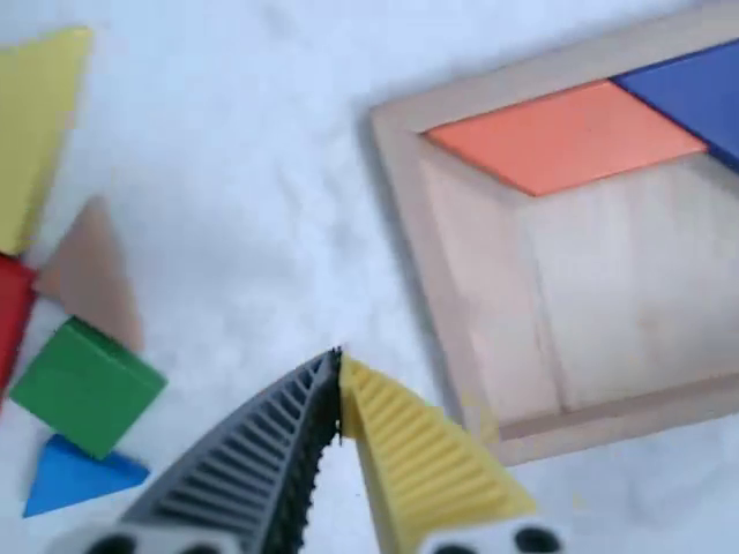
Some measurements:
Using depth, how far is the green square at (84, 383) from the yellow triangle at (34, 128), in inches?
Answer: Around 3.0 inches, point to point.
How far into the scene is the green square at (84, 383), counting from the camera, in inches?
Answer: 6.5 inches, roughly.
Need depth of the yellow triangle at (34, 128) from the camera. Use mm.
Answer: Roughly 142 millimetres from the viewpoint.
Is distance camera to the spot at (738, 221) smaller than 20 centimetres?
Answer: yes
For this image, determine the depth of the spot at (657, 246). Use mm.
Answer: Its depth is about 162 millimetres.
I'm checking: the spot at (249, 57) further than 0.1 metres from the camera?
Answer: yes
